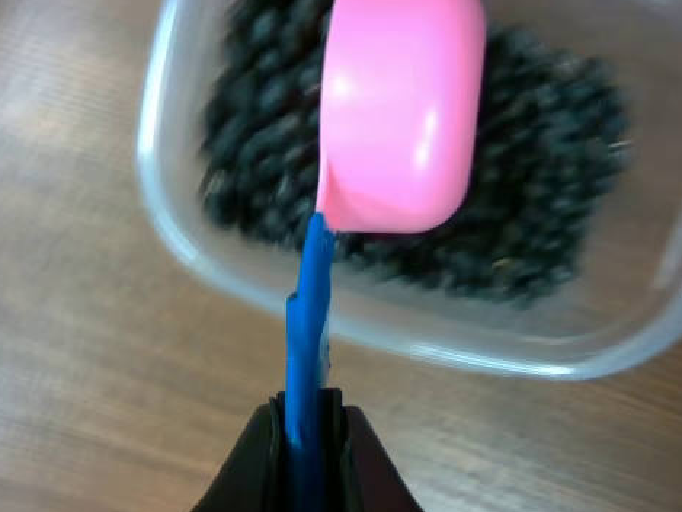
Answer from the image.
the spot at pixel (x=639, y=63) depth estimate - 19.5 centimetres.
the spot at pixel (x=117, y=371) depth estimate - 20.2 centimetres.
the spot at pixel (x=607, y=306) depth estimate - 21.0 centimetres.
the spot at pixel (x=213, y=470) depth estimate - 21.2 centimetres.
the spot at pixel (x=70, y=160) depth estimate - 18.8 centimetres.
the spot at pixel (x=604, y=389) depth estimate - 21.6 centimetres.
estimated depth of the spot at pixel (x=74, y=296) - 19.6 centimetres.
